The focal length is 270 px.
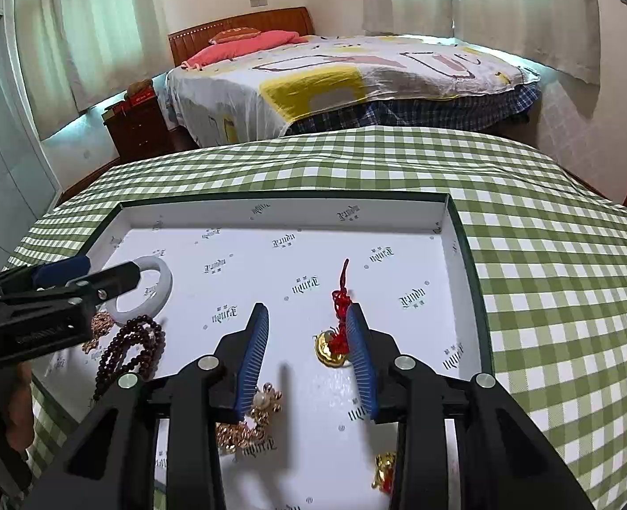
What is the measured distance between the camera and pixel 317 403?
13.1cm

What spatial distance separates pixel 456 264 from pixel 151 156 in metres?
2.240

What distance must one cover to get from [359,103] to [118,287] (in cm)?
52.9

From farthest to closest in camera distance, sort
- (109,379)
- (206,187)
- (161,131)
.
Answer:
(161,131), (206,187), (109,379)

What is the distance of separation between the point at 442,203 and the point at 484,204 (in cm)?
7.2

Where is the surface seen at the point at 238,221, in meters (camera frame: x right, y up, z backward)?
(-0.066, 0.029, -0.233)

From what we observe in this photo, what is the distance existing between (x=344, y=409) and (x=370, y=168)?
225 mm

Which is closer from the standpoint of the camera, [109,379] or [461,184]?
[109,379]

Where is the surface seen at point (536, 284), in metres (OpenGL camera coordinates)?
(0.169, -0.024, -0.155)

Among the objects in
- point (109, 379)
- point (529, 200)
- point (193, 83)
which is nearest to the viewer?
point (109, 379)

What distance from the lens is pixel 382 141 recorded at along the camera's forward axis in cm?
35.6

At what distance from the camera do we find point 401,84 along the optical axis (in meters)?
0.517

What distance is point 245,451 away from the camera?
113 mm

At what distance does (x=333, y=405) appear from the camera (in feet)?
0.423

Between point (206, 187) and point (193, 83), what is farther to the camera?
point (193, 83)

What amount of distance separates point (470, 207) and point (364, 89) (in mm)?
393

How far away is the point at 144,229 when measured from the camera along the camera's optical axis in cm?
25.8

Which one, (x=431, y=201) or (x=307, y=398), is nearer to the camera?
(x=307, y=398)

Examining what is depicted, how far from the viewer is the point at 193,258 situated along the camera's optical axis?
0.712 feet

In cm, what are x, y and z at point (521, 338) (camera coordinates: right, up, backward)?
(13.5, -5.5, -13.3)

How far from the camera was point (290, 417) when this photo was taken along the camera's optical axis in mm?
126

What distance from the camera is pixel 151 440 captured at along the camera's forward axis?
0.055 m

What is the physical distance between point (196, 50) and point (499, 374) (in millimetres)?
2585
